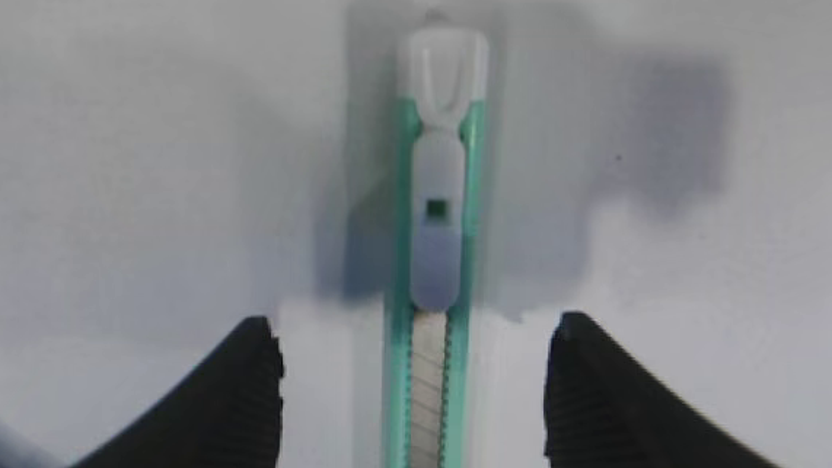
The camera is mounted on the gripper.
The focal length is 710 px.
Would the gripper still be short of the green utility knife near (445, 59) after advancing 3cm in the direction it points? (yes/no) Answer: No.
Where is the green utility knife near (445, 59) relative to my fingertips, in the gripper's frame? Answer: 0.6cm to the right, 4.3cm up, 1.6cm forward.
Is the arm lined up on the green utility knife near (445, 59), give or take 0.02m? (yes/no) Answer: No.
